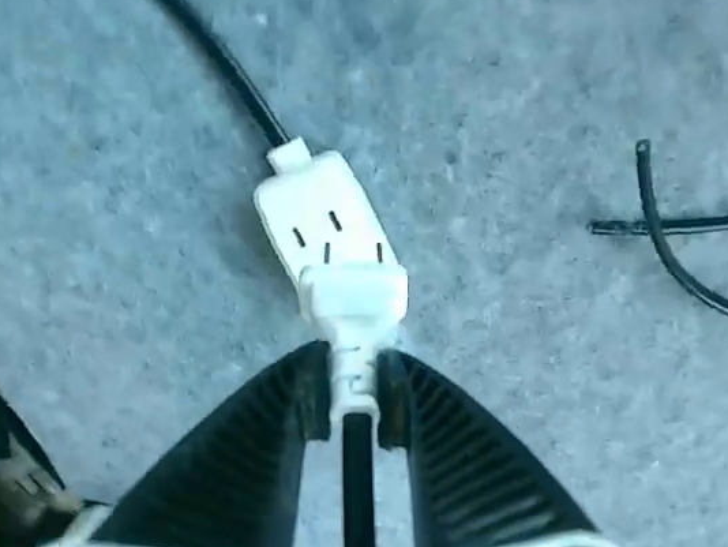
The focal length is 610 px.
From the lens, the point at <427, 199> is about 192 mm away.
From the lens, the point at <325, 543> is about 245 mm away.
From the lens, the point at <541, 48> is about 175 mm away.
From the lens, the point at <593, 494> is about 237 mm away.
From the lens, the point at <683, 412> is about 220 mm away.
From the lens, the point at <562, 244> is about 197 mm away.
